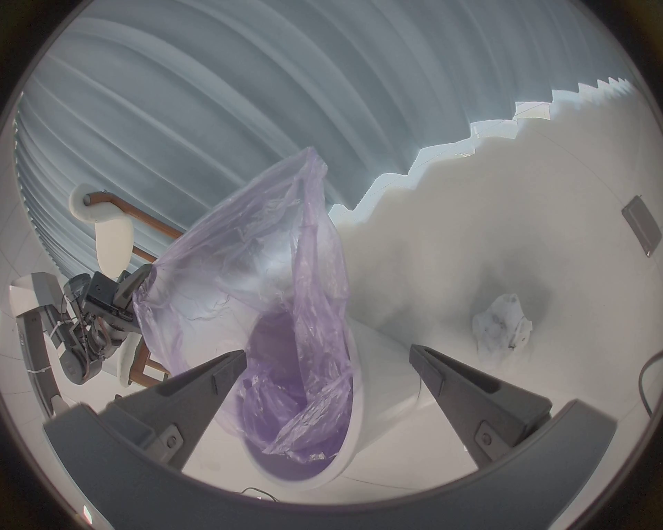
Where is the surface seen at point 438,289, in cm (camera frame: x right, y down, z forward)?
(23.3, 5.1, 35.4)

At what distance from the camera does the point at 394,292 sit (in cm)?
42.3

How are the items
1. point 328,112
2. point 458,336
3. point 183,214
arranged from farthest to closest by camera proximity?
point 183,214
point 328,112
point 458,336

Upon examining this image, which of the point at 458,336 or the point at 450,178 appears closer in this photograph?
the point at 458,336

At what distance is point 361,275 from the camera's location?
513mm

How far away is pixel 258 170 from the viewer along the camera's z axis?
1.656 feet

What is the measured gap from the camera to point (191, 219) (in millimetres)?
633

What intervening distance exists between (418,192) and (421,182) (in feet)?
0.145

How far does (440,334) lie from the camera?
312 mm

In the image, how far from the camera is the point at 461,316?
29.8 centimetres

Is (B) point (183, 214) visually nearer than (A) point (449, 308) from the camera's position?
No

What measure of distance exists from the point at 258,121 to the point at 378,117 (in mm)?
316

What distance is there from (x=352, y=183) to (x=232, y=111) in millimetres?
436

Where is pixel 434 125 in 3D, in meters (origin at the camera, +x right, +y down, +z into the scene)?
(0.310, -0.419, 0.403)

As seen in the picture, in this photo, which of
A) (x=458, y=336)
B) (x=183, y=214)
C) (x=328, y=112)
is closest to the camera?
(x=458, y=336)

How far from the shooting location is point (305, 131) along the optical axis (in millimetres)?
421

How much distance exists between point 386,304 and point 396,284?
5.6 cm

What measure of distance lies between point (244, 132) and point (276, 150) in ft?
0.367

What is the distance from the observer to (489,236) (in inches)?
12.42

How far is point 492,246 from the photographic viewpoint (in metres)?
0.303

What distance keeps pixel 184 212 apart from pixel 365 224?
2.404 ft

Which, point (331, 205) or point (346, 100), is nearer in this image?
point (346, 100)

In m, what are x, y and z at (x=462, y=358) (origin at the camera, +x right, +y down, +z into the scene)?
(0.244, 0.172, 0.263)
